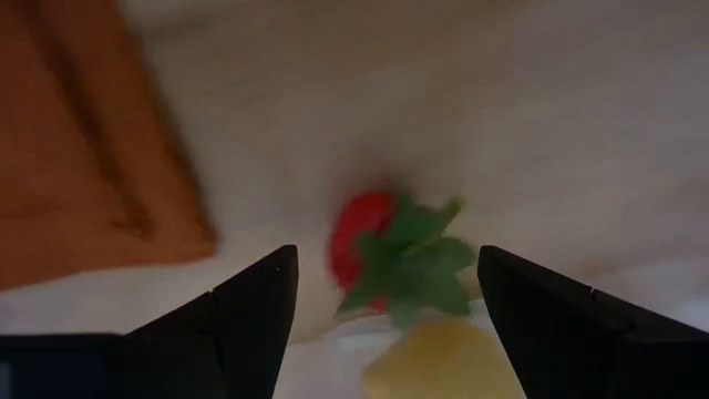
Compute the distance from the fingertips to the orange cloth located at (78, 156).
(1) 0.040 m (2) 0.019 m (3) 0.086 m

3

